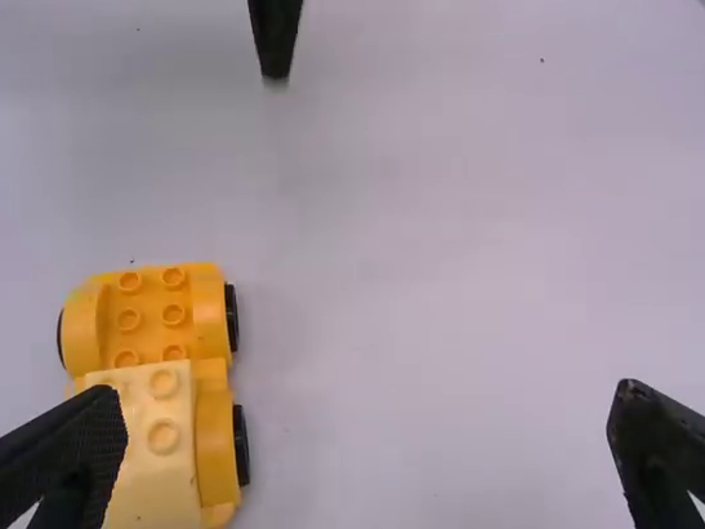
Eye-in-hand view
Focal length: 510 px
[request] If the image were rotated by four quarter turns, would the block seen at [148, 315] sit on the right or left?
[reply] Left.
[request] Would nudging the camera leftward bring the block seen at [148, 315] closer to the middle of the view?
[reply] Yes.
